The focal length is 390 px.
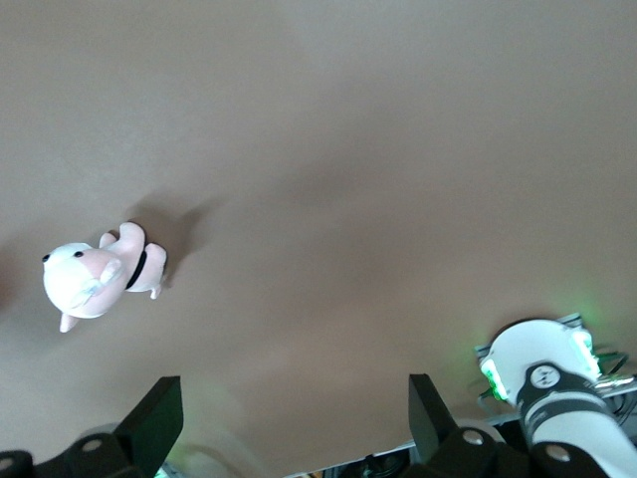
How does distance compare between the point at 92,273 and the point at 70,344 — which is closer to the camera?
the point at 92,273

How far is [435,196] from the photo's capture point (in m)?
0.582

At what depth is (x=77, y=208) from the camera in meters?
0.666

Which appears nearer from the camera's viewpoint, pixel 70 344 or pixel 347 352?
pixel 347 352

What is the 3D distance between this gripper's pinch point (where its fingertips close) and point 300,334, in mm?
597

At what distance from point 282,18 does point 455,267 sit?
0.452m

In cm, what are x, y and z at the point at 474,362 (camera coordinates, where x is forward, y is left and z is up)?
(73.4, -29.4, -23.4)

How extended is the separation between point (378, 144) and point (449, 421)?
482 mm

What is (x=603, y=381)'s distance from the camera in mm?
685

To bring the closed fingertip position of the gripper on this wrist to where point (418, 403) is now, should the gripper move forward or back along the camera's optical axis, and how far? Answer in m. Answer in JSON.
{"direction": "back", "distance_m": 0.031}

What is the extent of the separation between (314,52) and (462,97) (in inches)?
8.10

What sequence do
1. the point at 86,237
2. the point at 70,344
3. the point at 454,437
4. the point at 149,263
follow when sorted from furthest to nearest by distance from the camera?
the point at 70,344, the point at 86,237, the point at 149,263, the point at 454,437

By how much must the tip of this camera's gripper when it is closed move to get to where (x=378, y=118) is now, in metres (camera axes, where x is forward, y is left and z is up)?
(0.372, -0.091, 0.231)

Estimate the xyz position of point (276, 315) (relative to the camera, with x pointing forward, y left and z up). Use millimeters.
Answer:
(731, 85, -141)

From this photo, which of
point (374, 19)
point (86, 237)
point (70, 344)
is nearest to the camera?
point (374, 19)

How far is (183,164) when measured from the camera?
1.982 feet

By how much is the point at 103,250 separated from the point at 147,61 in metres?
0.285

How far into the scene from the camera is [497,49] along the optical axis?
1.571 ft

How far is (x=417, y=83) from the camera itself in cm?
50.9

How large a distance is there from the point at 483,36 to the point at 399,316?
17.92 inches

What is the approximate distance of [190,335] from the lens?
0.783m

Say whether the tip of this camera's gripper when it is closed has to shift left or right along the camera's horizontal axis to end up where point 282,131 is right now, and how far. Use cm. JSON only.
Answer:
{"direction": "left", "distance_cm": 4.6}

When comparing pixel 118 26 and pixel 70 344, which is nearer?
pixel 118 26

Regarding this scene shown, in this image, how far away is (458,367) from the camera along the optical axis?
744 millimetres

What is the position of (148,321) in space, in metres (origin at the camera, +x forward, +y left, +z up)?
(0.778, 0.350, -0.164)

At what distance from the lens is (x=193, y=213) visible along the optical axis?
644mm

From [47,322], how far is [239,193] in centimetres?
55.5
